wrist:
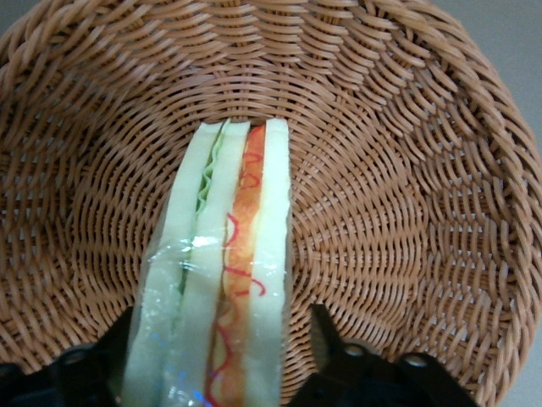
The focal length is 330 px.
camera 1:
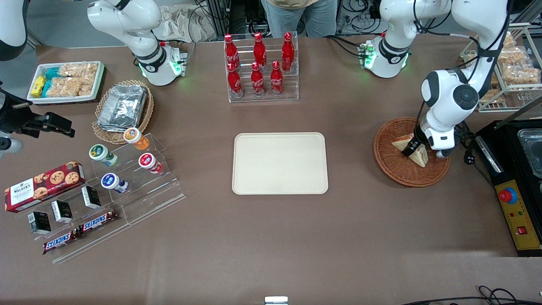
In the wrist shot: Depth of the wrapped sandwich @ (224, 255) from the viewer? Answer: 4.8 inches
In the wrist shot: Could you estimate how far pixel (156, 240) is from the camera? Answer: 5.0 inches
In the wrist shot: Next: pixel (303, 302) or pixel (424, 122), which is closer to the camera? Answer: pixel (424, 122)
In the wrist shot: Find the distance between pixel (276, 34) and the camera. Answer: 6.5 inches
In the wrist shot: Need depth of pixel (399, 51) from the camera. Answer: 5.9 inches
